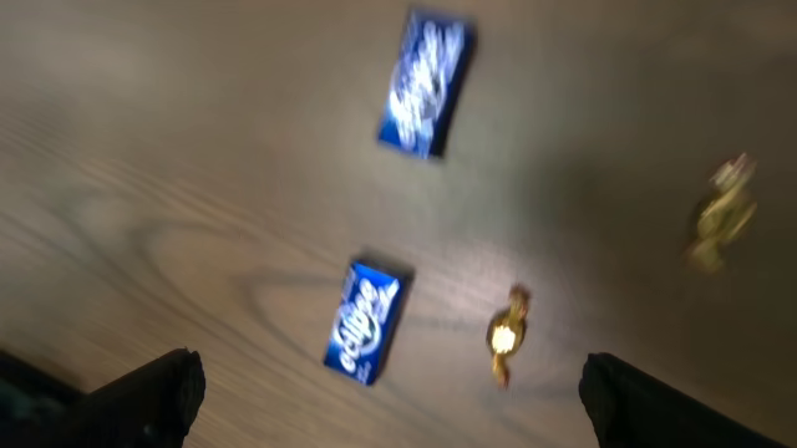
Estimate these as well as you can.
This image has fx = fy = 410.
Query: Suppose the gripper extends 180mm forward. Do the fingertips end up beyond the point level with the gold candy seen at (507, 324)? True or false?
Result: true
Query: Assuming the blue rectangular mint pack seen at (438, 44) stays put, should the gold candy be carried down or up in the picture to reach it?
Result: up
Query: which way to slide the blue rectangular mint pack so it lines up with the gripper, left or right in the photo?
Result: left
Query: Is your hand currently to the right of the gold candy? True or false?
Result: false
